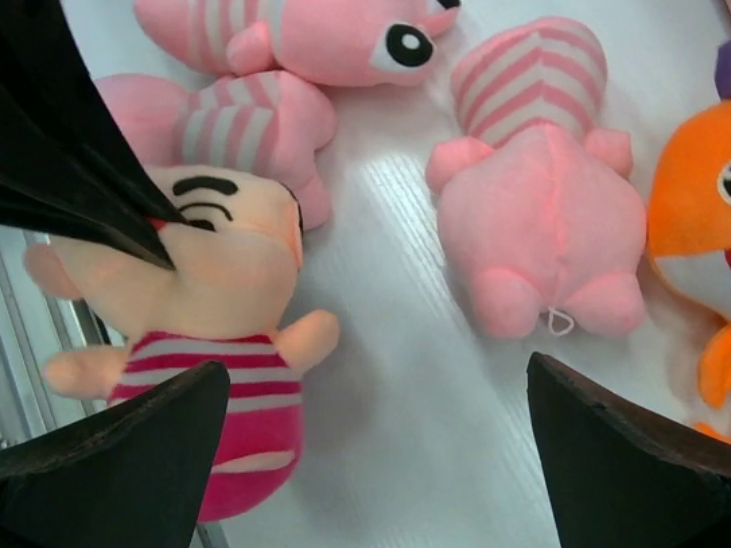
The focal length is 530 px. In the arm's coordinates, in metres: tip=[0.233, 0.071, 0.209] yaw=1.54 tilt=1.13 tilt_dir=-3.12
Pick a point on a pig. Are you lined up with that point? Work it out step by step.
Pig: pixel (543, 213)
Where the gripper would land if lowered vertically: (417, 407)
Error right in the image ≈ 0.070 m
Error up in the image ≈ 0.089 m
Image right, in the arm's axes = (cos(yaw), sin(yaw)) = (cos(1.54), sin(1.54)) = (0.031, 1.000)
Image up, in the arm's axes = (-sin(yaw), cos(yaw)) = (-1.000, 0.031)
Move = error right * image right + error up * image up = 0.070 * (0.031, 1.000) + 0.089 * (-1.000, 0.031) = (-0.087, 0.073) m
Target = tip + move = (0.233, 0.071) + (-0.087, 0.073) = (0.146, 0.144) m
Length of the move = sqrt((-0.087)^2 + 0.073^2) = 0.114 m
Lined up (within 0.02 m)? 0.114 >= 0.02, so no
